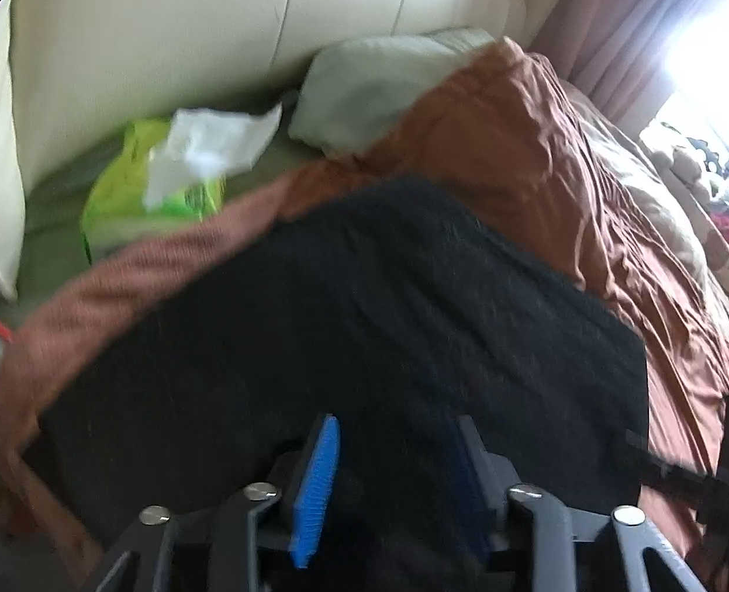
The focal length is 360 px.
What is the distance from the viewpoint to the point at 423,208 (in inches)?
8.93

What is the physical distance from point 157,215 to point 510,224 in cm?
31.4

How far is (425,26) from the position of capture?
47.2 cm

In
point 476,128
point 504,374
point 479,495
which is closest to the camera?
point 479,495

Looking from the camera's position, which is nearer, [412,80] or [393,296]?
[393,296]

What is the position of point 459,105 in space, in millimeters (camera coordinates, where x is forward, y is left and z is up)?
(323, -92, 196)

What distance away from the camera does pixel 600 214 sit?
41.4 cm

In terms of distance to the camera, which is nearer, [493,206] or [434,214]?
[434,214]

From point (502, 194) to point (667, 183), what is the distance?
1.509 metres

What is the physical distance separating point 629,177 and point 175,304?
3.590 ft

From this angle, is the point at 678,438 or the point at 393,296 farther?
the point at 678,438

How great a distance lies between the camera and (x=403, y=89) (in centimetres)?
33.2

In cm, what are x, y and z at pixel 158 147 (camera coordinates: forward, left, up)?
(20.1, 13.9, 10.3)

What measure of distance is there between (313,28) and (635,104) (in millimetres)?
1509

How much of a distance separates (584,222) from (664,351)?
0.301 meters

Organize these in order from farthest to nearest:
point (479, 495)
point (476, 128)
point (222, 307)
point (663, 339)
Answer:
point (663, 339), point (476, 128), point (222, 307), point (479, 495)

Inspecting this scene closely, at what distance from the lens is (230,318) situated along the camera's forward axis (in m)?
0.143

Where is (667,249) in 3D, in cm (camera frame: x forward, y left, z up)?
(71.4, -81.0, 14.9)

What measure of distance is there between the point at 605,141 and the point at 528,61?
2.448 feet

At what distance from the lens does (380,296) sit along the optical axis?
0.560ft

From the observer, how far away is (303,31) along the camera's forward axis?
0.299 m

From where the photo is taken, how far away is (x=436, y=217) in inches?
8.89

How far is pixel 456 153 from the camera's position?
1.081ft
